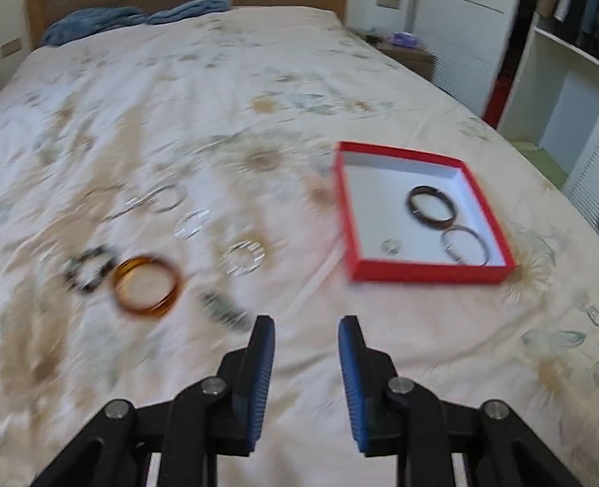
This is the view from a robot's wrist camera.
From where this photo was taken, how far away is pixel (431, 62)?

1.596 m

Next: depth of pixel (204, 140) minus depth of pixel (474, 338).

0.204 m

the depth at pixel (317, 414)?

0.237 m

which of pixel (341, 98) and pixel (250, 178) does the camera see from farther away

pixel (341, 98)

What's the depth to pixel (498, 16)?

1.041 m

